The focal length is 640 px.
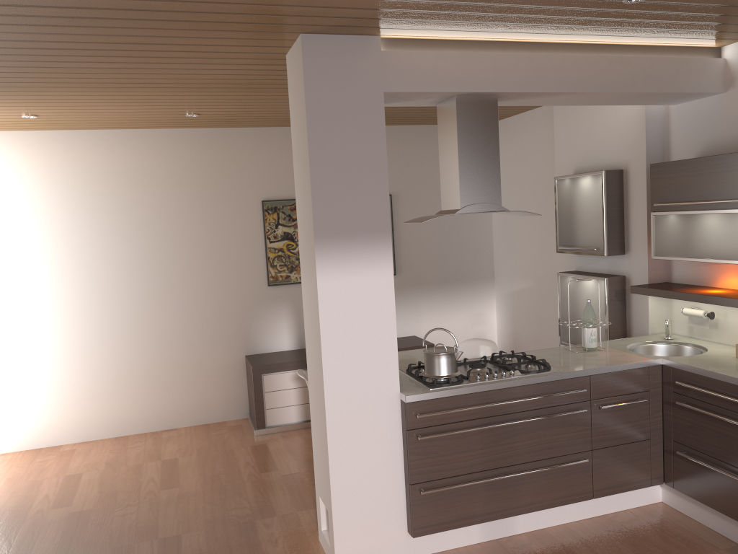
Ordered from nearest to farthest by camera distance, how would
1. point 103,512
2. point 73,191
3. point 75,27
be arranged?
point 75,27
point 103,512
point 73,191

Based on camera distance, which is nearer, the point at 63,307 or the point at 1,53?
the point at 1,53

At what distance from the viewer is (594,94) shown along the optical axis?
11.8 ft

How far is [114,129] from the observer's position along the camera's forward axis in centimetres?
552

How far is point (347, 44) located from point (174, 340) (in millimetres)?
3593

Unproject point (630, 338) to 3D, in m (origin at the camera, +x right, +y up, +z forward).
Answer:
(1.76, -0.41, 4.30)

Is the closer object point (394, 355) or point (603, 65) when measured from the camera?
point (394, 355)

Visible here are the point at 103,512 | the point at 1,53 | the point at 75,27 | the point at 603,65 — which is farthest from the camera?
the point at 103,512

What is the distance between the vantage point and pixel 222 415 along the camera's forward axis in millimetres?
5975

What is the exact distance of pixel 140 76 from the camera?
3.69 metres

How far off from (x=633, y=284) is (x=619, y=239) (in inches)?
13.1

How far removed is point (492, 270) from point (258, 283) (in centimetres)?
245

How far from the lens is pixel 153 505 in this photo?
425 cm

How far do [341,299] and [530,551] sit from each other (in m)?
1.69

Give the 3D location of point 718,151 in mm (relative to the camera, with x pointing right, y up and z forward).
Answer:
(2126, 760, 3883)

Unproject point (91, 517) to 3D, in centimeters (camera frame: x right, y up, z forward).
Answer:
(-179, -155, 412)

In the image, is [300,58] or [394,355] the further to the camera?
[394,355]

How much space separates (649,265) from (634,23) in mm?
1749

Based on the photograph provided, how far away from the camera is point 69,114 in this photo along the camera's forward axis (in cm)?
472

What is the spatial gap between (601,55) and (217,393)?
429 cm

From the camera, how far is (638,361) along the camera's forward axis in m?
3.68

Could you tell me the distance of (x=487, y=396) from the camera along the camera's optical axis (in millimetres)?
3379

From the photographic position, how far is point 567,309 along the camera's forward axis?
196 inches
